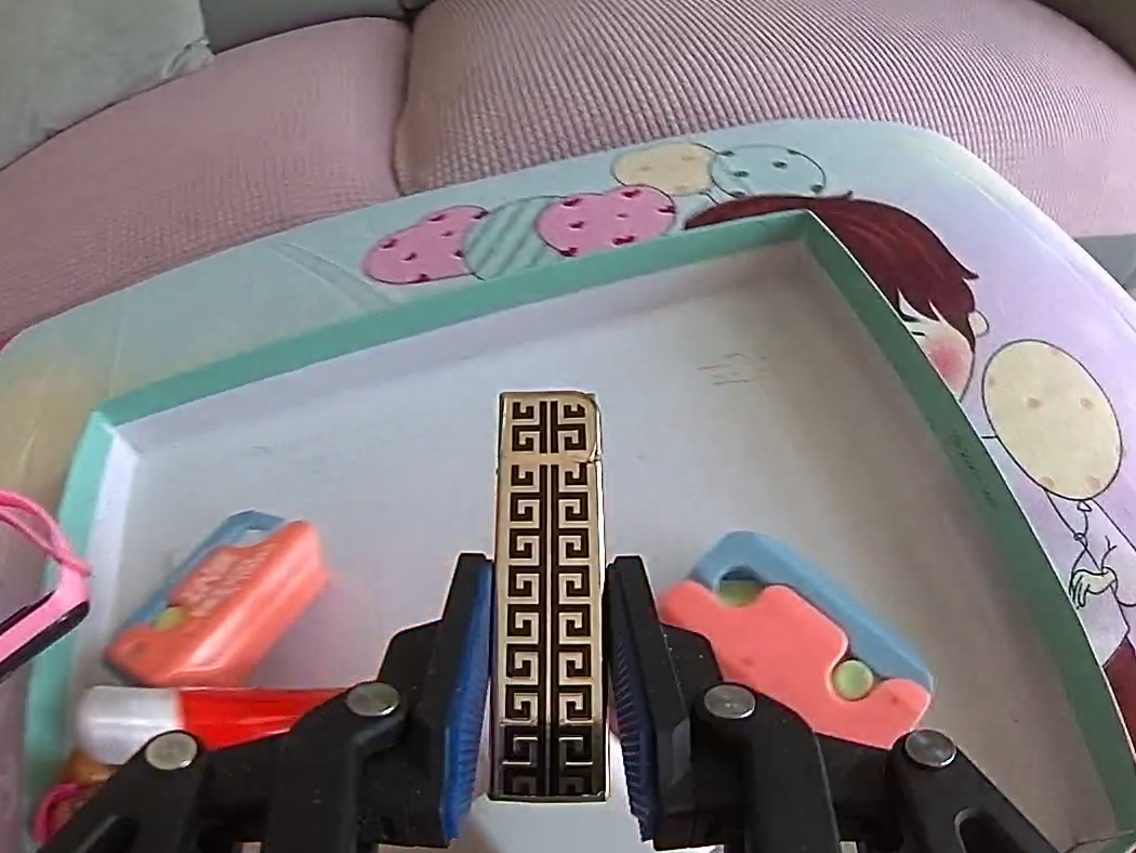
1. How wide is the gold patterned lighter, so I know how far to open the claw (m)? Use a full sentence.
The real-world width of the gold patterned lighter is close to 0.018 meters.
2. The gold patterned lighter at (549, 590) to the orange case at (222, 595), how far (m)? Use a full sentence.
The segment joining the gold patterned lighter and the orange case has a length of 0.102 meters.
